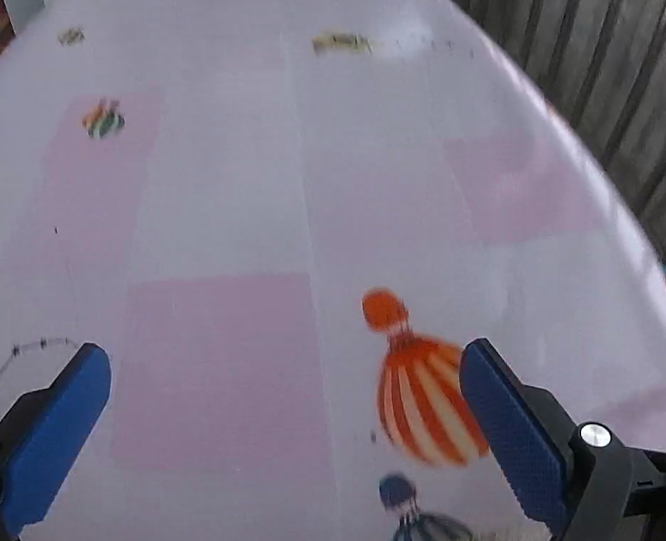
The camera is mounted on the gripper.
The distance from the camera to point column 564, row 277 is 22.7cm.
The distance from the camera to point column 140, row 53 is 36.1cm.
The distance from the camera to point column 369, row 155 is 27.9cm.
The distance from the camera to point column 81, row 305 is 20.3cm.
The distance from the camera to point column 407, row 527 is 15.4cm.
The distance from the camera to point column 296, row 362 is 19.6cm.
